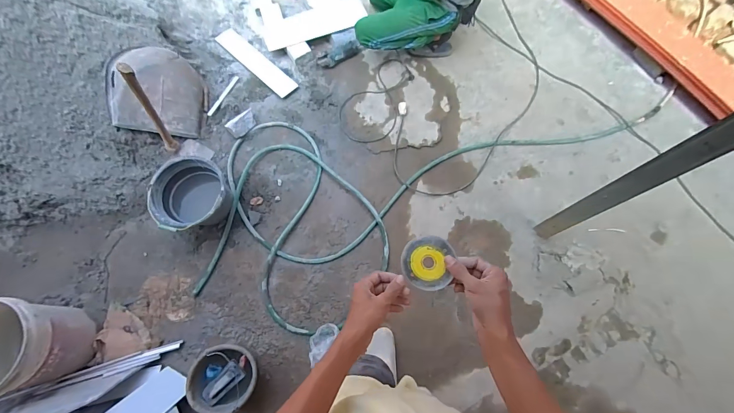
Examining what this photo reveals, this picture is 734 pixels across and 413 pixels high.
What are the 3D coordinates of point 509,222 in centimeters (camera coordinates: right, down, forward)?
(67.2, 7.3, 155.1)

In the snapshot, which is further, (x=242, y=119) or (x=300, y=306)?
(x=242, y=119)

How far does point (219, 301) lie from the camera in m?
1.418

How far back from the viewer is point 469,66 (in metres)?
1.787

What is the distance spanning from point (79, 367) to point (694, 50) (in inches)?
123.52

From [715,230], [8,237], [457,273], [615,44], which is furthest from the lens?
[615,44]

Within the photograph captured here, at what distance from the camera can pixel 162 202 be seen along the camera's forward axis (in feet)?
4.461

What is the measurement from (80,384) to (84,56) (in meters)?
1.289

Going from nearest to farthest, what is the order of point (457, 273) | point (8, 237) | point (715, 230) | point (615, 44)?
point (457, 273), point (8, 237), point (715, 230), point (615, 44)

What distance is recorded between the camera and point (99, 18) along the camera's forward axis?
4.662 feet

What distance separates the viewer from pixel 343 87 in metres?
1.762

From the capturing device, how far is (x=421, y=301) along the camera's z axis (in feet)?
4.867

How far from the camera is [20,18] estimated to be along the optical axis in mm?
1240

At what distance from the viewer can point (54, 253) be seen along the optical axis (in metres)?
1.443

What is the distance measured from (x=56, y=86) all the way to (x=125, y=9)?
47.1 centimetres

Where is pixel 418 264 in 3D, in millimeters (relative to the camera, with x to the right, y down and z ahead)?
(88, 99, 562)

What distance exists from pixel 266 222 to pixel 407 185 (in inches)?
27.13

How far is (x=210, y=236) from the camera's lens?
1.462m

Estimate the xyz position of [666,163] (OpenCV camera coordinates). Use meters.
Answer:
(0.835, -0.121, 0.916)

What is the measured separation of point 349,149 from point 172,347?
1158mm

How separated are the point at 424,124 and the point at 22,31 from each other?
5.485ft

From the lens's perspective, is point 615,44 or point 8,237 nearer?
point 8,237

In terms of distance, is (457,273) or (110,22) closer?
(457,273)
